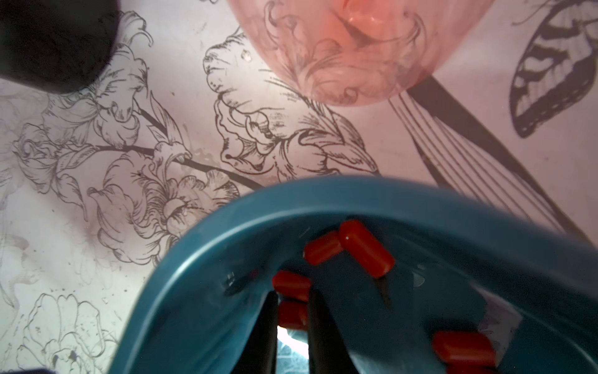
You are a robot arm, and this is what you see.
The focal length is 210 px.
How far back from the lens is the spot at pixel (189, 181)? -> 12.0cm
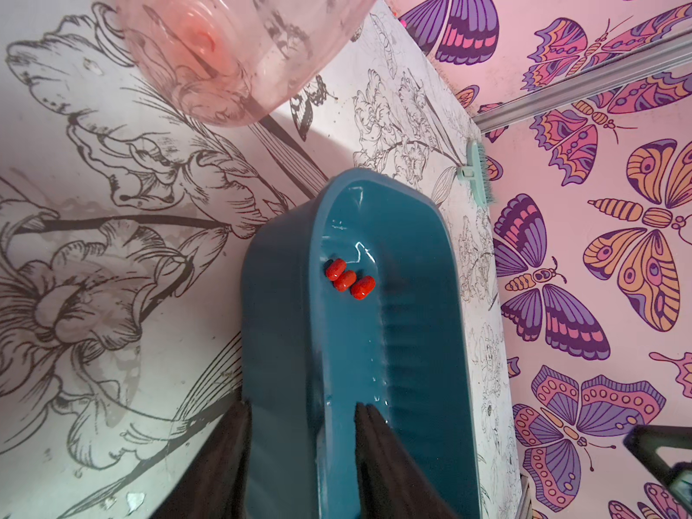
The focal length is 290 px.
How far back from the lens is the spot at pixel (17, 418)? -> 8.0cm
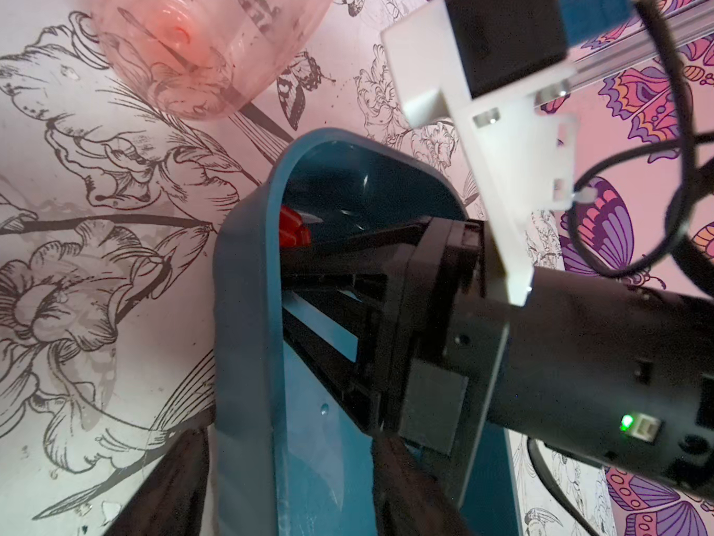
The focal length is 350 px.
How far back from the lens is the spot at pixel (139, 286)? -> 13.5cm
